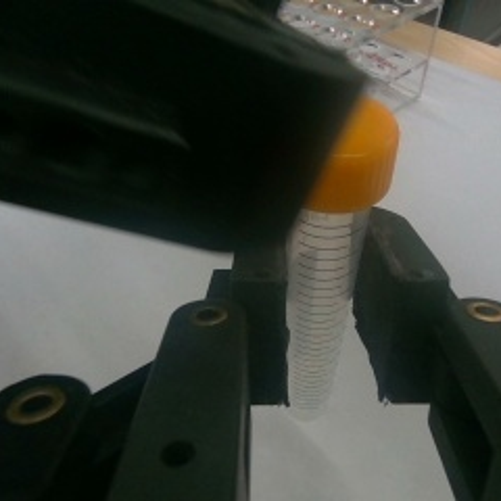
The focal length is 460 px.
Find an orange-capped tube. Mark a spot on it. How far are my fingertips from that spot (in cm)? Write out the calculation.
Where the fingertips would meet: pixel (323, 276), depth ≈ 11.2 cm
Orange-capped tube: pixel (351, 188), depth ≈ 6.5 cm
Forward = object depth - fingertip depth = 6.5 - 11.2 = -4.7 cm
Right of the fingertips ≈ 0.0 cm
Down from the fingertips ≈ -1.5 cm
Total distance = sqrt(forward^2 + right^2 + down^2) = sqrt((-4.7)^2 + 0.0^2 + (-1.5)^2) = 4.9 cm
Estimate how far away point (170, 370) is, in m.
0.060
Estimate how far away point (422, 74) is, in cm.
35.3
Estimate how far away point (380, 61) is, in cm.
32.5
